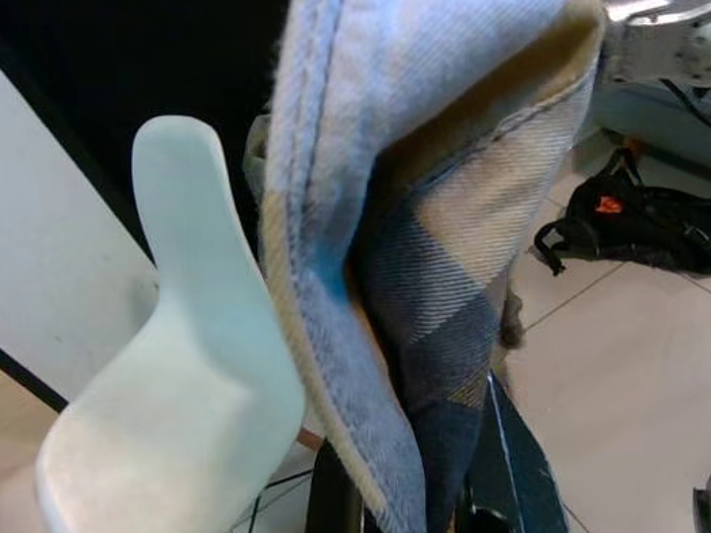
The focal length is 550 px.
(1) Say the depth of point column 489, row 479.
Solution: 67 millimeters
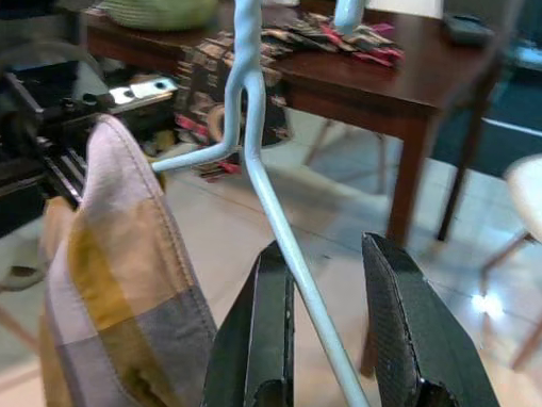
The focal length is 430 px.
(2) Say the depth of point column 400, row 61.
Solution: 773 millimeters
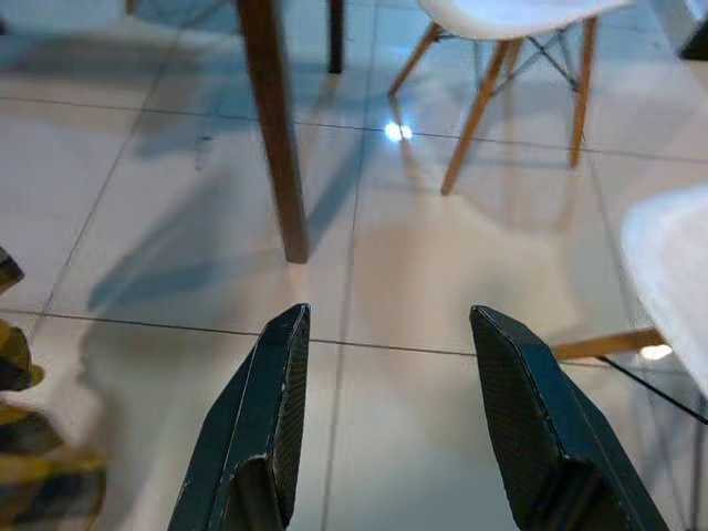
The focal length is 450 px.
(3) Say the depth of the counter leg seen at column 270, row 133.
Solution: 615 millimeters
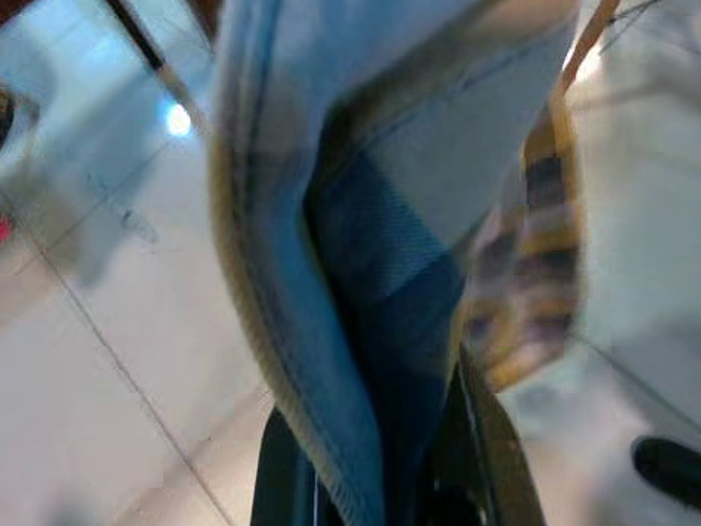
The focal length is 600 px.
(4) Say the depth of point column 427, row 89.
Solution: 60 millimeters
